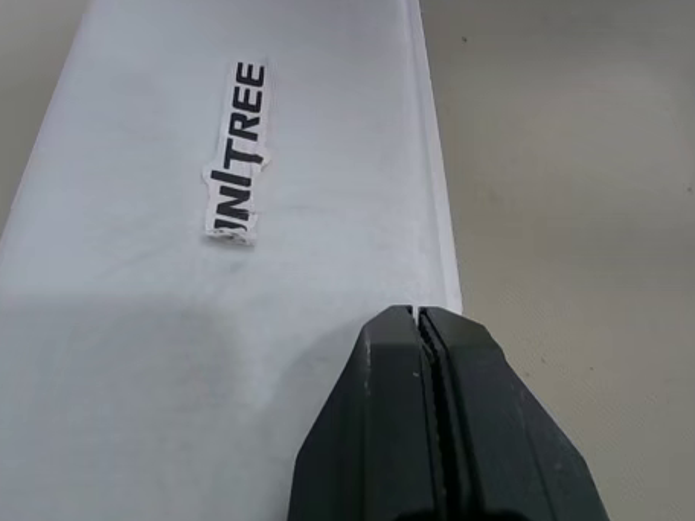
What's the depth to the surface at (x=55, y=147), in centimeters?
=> roughly 11.9 centimeters
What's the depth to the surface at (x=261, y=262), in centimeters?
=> roughly 10.5 centimeters
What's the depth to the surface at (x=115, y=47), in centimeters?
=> roughly 13.2 centimeters
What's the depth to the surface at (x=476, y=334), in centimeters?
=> roughly 8.2 centimeters
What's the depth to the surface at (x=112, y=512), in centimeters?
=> roughly 8.3 centimeters
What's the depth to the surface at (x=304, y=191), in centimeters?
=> roughly 11.3 centimeters
